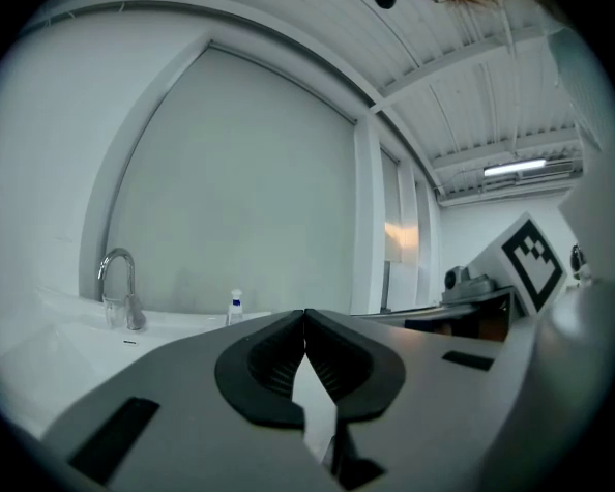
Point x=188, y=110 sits 53.5 centimetres from the camera.
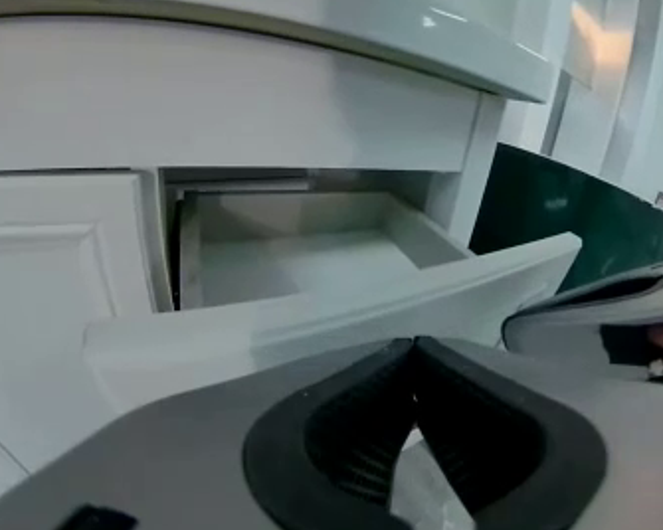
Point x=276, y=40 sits 16.1 centimetres from the camera.
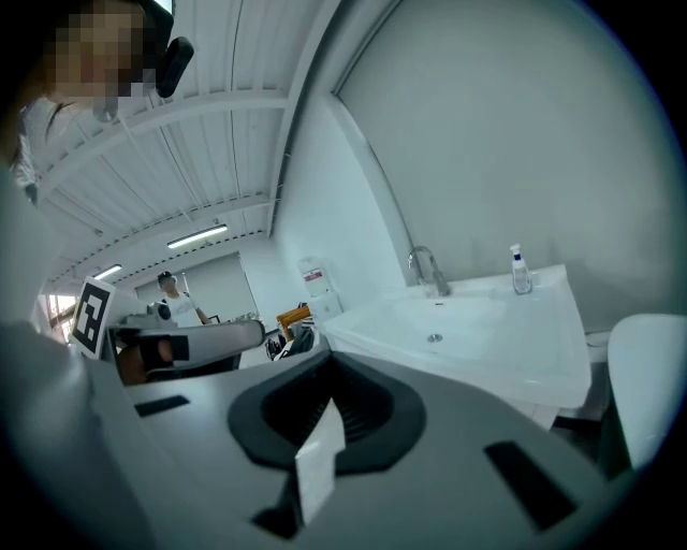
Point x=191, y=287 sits 323.2 centimetres from the camera.
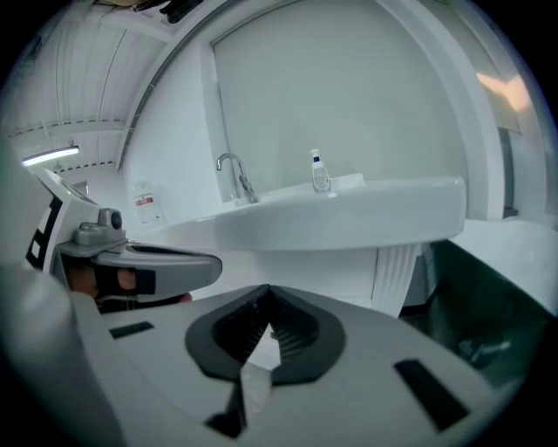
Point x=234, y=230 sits 14.1 centimetres from the camera.
